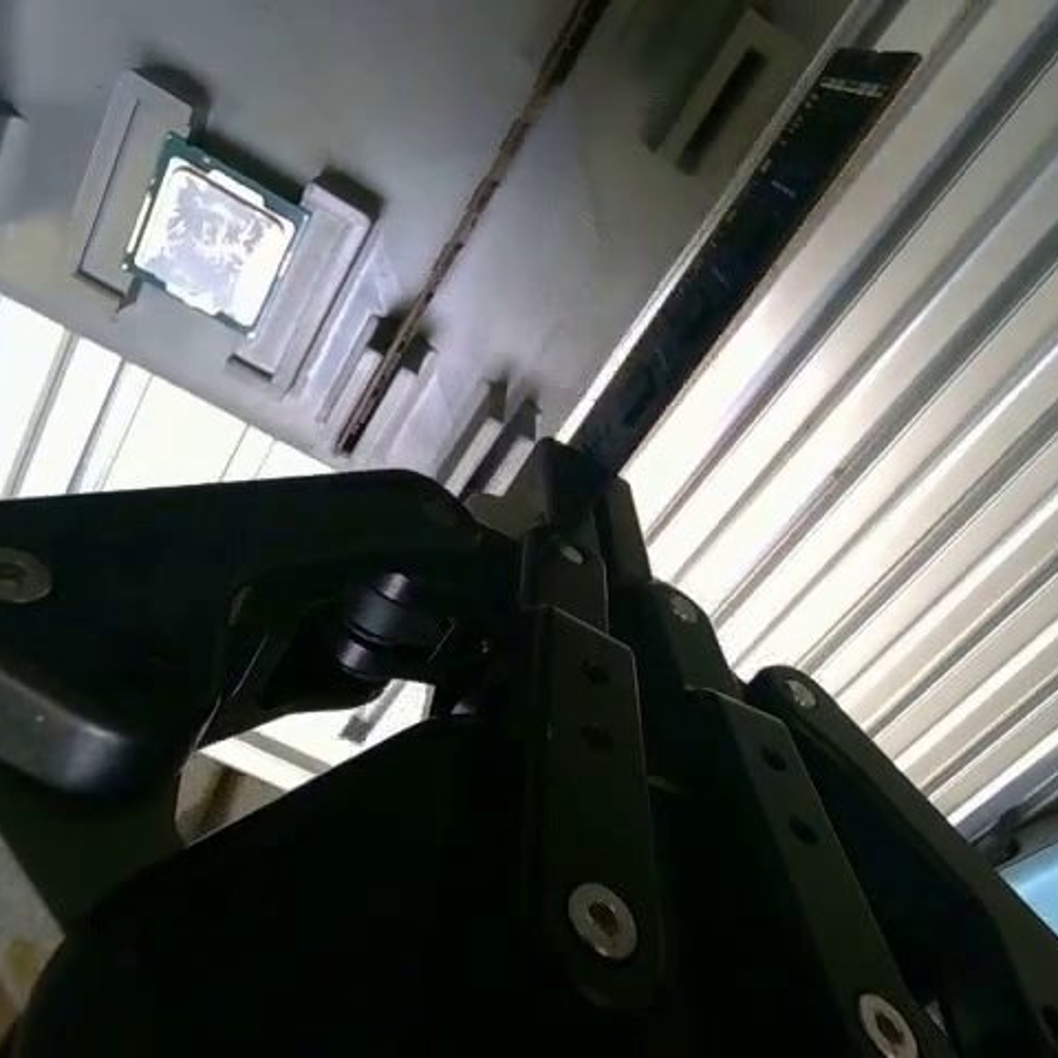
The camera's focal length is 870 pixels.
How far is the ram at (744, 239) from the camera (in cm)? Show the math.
Actual size ~ 7.8 cm
Edge pixels: (589, 454), (881, 50)
Apparent size = sqrt((881 - 589)**2 + (454 - 50)**2) = 498 px
Depth = focal length * actual size / apparent size = 870 * 7.8 / 498 = 13.6 cm
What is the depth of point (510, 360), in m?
0.24
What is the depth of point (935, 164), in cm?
22.5
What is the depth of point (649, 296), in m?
0.23
